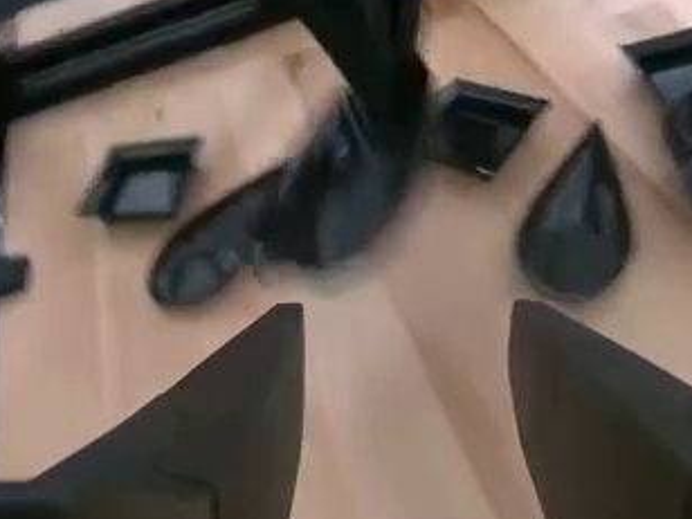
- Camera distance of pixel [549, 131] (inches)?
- ~15.2 in.
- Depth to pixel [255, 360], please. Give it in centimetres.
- ~8.3 cm.
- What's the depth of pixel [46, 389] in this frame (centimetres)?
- ~34.6 cm.
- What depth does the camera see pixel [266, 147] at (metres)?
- ~0.431 m.
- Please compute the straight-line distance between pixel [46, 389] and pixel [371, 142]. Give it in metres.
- ~0.203 m.
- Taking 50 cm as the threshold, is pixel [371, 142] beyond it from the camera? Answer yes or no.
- No.
